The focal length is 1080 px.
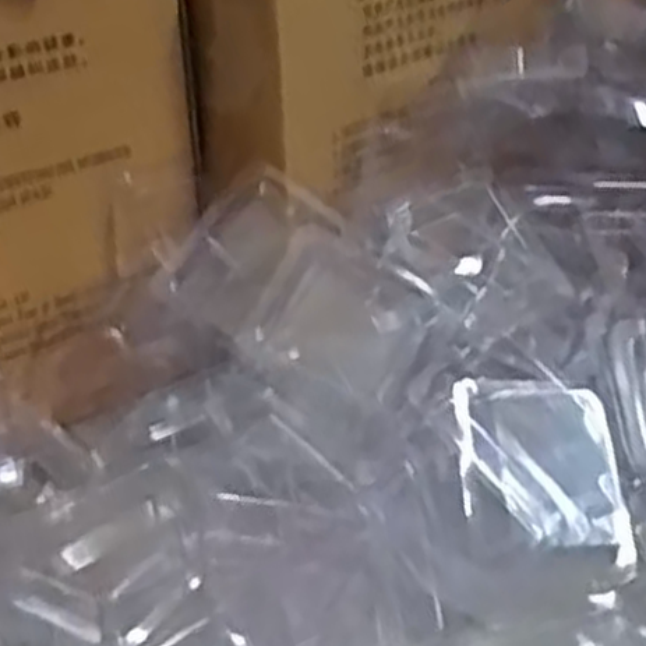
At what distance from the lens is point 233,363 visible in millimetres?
566

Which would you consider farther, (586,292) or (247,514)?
(586,292)

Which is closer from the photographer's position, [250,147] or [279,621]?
[279,621]

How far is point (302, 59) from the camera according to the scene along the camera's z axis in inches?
22.94

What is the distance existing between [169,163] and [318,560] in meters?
0.242

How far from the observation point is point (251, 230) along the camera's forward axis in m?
0.585

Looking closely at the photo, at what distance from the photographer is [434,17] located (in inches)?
25.98

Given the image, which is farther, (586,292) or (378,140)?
(378,140)

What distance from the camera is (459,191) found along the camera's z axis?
23.39 inches

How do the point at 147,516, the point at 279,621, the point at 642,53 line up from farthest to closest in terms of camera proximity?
the point at 642,53 → the point at 147,516 → the point at 279,621

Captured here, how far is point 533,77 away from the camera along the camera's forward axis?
0.658 meters

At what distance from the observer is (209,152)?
618 mm

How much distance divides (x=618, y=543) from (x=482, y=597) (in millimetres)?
64

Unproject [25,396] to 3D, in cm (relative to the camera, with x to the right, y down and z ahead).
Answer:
(-16.3, 3.9, 60.0)

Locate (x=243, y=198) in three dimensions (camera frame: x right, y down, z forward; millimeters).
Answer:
(-42, -66, 568)

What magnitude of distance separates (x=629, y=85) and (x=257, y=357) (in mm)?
301

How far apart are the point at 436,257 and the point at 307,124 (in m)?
0.105

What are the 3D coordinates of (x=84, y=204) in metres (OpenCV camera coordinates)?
(-0.134, -0.067, 0.602)

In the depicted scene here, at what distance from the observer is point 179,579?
0.497m

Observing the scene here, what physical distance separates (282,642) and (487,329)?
19.5 centimetres

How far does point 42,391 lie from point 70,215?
9.8 centimetres

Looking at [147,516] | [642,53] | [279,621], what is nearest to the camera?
[279,621]

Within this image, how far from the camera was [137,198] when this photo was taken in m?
0.595
